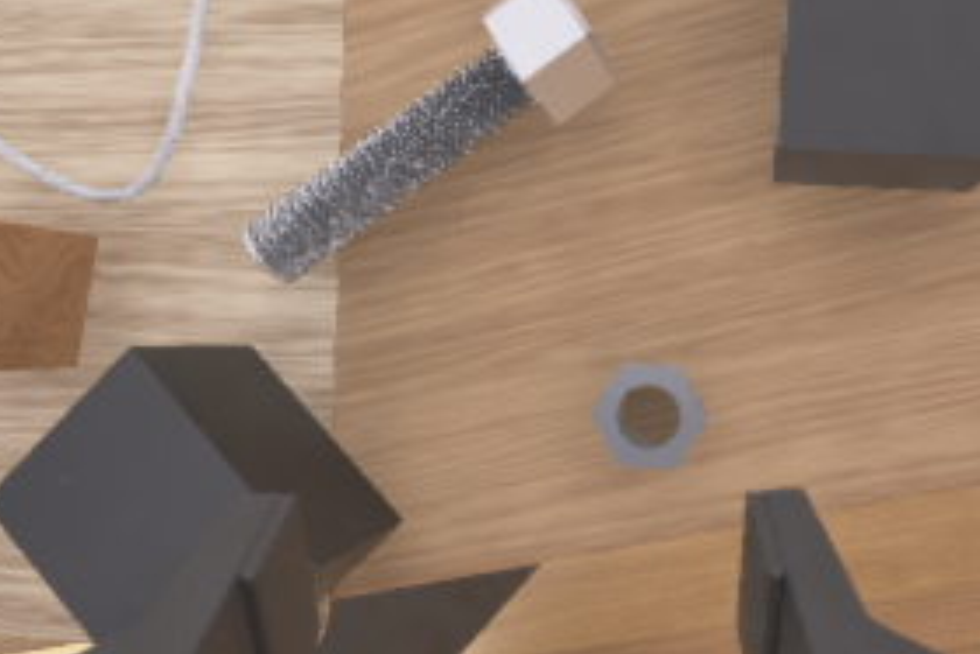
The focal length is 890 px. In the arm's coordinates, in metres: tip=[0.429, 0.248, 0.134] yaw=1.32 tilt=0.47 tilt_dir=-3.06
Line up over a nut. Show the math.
Nut: pixel (638, 449)
Going straight down, the gripper lands at: (628, 454)
Gap right in the image ≈ 0.003 m
Gap up in the image ≈ 0.001 m
Image right, in the arm's axes = (cos(yaw), sin(yaw)) = (cos(1.32), sin(1.32)) = (0.248, 0.969)
Image up, in the arm's axes = (-sin(yaw), cos(yaw)) = (-0.969, 0.248)
Move = gap right * image right + gap up * image up = 0.003 * (0.248, 0.969) + 0.001 * (-0.969, 0.248) = (0.000, 0.003) m
New position = tip + move = (0.429, 0.248) + (0.000, 0.003) = (0.429, 0.251) m
Distance to move = sqrt(0.000^2 + 0.003^2) = 0.003 m
Lined up to begin with (within 0.02 m)? 0.003 < 0.02, so yes
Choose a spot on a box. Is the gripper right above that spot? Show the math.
Box: pixel (176, 477)
Going straight down, the gripper lands at: (628, 454)
Gap right in the image ≈ -0.097 m
Gap up in the image ≈ -0.002 m
Image right, in the arm's axes = (cos(yaw), sin(yaw)) = (cos(1.32), sin(1.32)) = (0.248, 0.969)
Image up, in the arm's axes = (-sin(yaw), cos(yaw)) = (-0.969, 0.248)
Move = gap right * image right + gap up * image up = -0.097 * (0.248, 0.969) + (-0.002) * (-0.969, 0.248) = (-0.022, -0.094) m
New position = tip + move = (0.429, 0.248) + (-0.022, -0.094) = (0.407, 0.154) m
Distance to move = sqrt((-0.022)^2 + (-0.094)^2) = 0.097 m
Lined up (within 0.02 m)? 0.097 >= 0.02, so no
